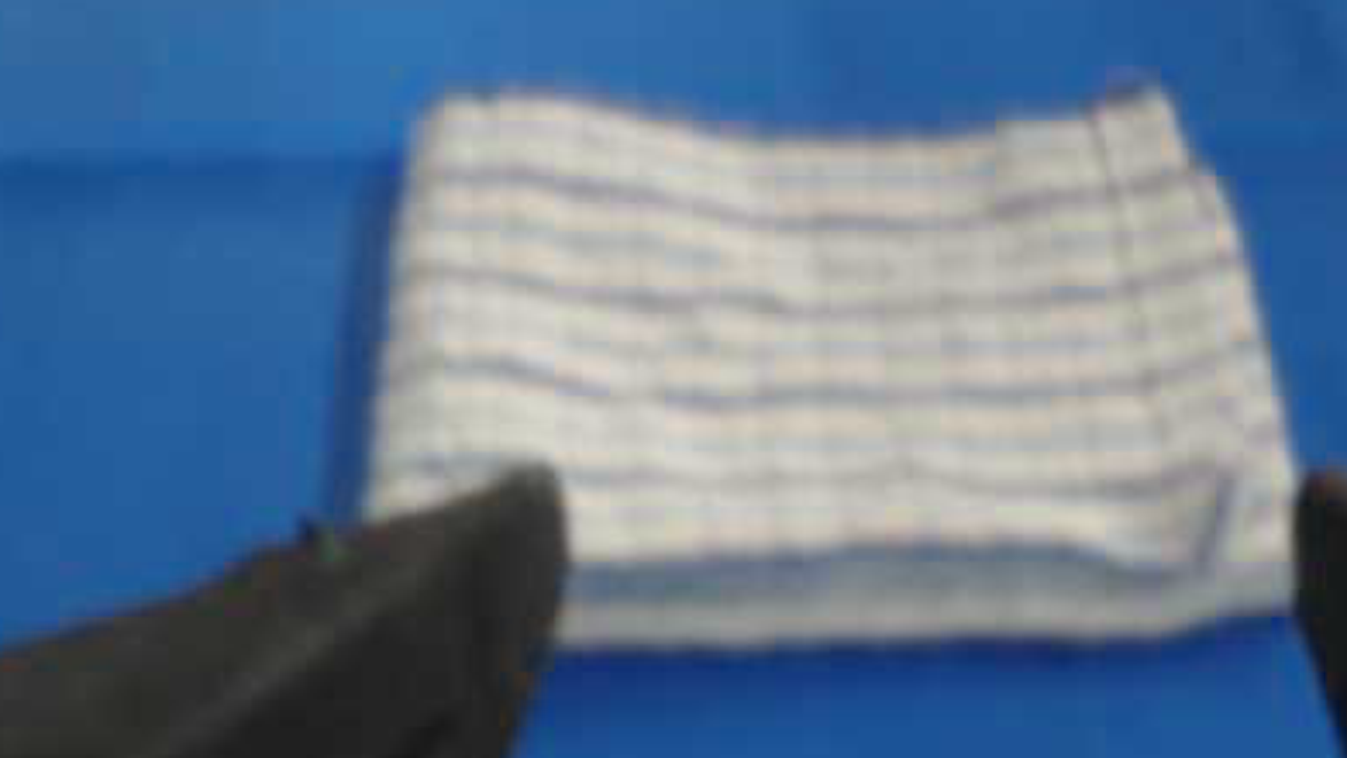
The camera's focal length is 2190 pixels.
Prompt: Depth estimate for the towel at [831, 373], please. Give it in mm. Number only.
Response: 477

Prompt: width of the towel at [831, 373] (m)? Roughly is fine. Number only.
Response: 0.19

